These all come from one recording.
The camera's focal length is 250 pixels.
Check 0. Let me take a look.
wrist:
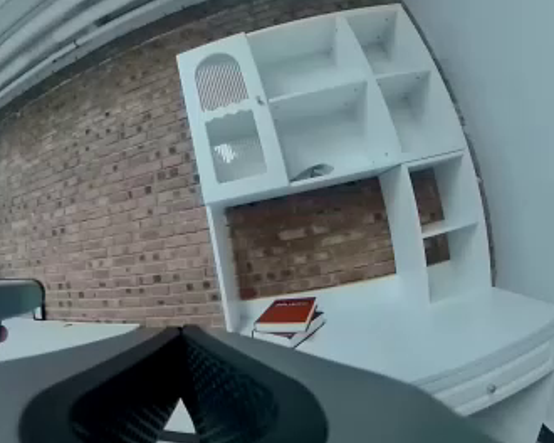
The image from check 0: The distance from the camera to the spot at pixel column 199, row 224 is 117.3 centimetres.
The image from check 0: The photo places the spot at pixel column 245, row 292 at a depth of 117.5 centimetres.
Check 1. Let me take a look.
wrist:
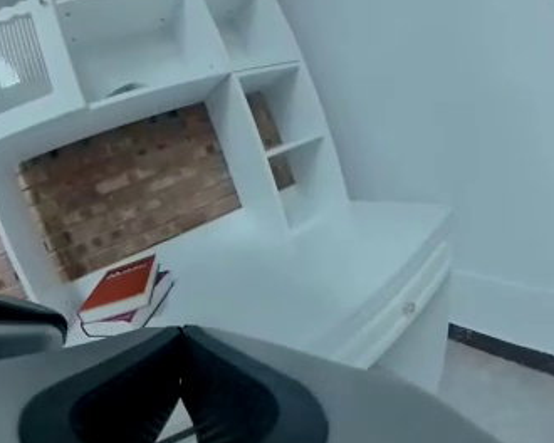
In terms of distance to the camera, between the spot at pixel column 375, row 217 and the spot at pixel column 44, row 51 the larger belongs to the spot at pixel column 375, row 217.
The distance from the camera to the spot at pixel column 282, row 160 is 107.4 centimetres.
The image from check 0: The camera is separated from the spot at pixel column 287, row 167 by 110.9 centimetres.
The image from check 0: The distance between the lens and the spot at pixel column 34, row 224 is 115.6 centimetres.
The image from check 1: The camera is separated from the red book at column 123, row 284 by 52.0 centimetres.
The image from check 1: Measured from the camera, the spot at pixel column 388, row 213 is 74.3 centimetres away.
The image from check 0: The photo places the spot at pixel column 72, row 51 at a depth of 112.0 centimetres.
